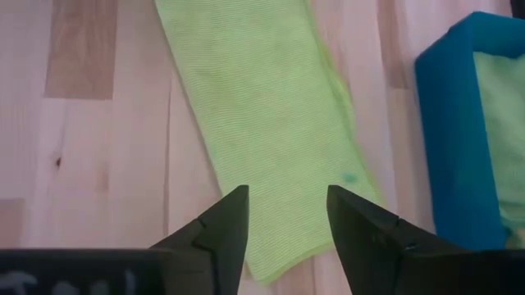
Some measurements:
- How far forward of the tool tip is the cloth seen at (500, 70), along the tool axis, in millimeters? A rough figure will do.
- 207 millimeters along the approach axis.
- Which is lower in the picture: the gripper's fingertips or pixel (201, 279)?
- In the picture, pixel (201, 279) appears lower than the gripper's fingertips.
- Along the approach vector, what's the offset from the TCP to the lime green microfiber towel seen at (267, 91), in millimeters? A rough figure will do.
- 154 millimeters forward.
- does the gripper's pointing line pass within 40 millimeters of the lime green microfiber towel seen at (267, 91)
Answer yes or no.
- Yes
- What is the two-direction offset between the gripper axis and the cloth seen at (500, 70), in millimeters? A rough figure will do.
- The gripper should go 249 millimeters to the right and 35 millimeters up.
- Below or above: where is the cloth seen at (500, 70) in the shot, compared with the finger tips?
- In the shot, the cloth seen at (500, 70) is above the finger tips.
